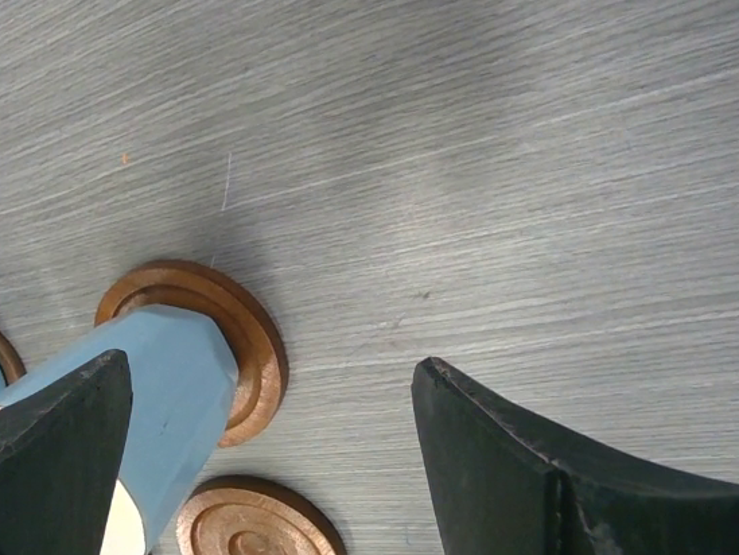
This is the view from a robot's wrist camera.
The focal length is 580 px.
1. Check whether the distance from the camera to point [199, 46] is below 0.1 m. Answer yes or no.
No.
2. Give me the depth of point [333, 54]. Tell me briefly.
It's 0.233 m away.
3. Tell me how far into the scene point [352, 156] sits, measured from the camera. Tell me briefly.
0.248 m, roughly.
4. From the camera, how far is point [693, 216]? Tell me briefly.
Estimated at 0.233 m.
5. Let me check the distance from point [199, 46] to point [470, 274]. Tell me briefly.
That's roughly 0.150 m.
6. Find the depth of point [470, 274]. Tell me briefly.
0.258 m.
